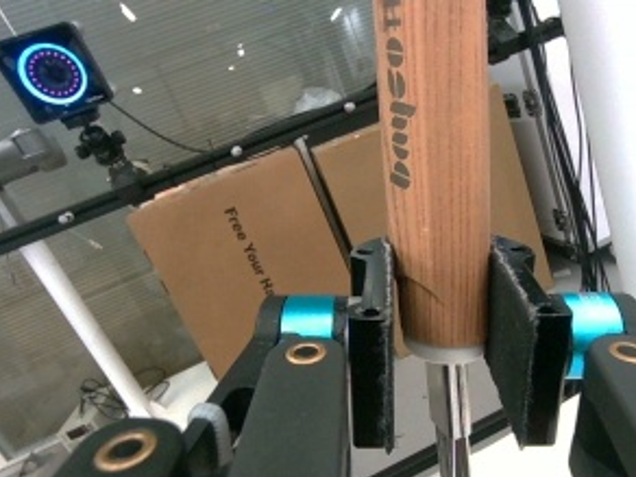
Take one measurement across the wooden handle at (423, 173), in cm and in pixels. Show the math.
True size: about 2.1 cm
Endpoints: (386, 175), (488, 171)
Size in pixels = sqrt((488 - 386)^2 + (175 - 171)^2) = 102 px
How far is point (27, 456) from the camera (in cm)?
237.1
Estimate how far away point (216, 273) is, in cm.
169.1
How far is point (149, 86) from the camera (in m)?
2.185
